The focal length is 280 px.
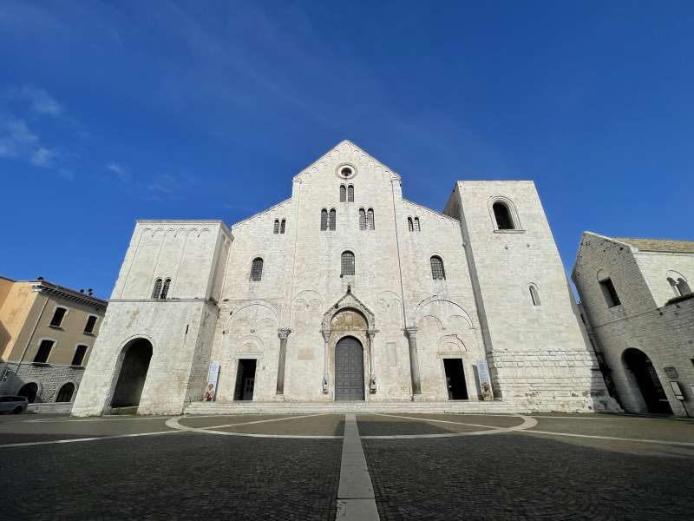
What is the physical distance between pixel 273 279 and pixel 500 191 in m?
17.6

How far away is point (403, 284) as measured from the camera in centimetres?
1822

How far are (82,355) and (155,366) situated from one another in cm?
1674

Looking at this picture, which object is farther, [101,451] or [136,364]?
[136,364]

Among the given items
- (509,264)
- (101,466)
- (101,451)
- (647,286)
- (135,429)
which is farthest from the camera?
(509,264)

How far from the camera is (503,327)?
16.4 m

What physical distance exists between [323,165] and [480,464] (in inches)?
850

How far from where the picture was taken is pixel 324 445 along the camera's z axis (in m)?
6.09

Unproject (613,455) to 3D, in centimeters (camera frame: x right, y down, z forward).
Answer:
(504, 368, 529)

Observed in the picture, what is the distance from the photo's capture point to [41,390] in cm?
2186

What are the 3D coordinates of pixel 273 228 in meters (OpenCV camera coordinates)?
(-5.47, -2.36, 20.88)

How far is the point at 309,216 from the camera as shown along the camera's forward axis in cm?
2095

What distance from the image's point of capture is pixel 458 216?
21.2 meters

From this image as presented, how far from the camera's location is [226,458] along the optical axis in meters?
5.11

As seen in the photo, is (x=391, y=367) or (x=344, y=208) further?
(x=344, y=208)

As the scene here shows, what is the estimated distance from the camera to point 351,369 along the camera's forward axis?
17047 mm

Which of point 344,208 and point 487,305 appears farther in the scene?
point 344,208

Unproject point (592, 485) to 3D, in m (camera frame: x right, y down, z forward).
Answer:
(3.26, 2.99, 3.71)

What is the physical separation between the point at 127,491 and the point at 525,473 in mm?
5513

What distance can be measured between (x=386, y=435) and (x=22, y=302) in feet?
100

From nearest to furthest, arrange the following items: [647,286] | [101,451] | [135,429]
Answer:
[101,451]
[135,429]
[647,286]

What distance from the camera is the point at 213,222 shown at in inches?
746

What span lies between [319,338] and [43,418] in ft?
47.9
